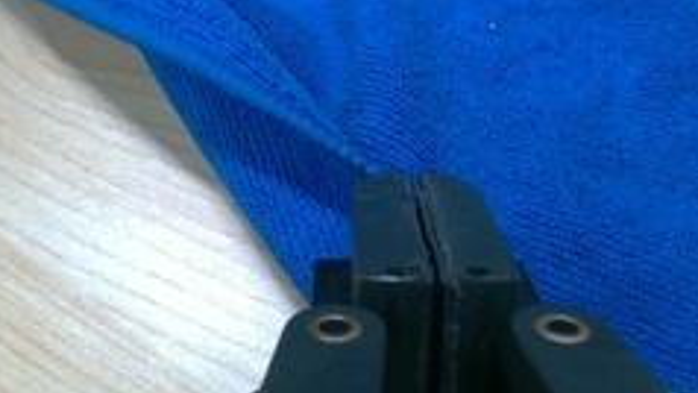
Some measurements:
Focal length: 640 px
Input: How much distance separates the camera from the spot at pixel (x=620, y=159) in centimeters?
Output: 13.7 cm
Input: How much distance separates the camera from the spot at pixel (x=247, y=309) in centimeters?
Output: 13.3 cm
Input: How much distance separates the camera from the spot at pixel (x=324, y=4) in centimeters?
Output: 17.2 cm
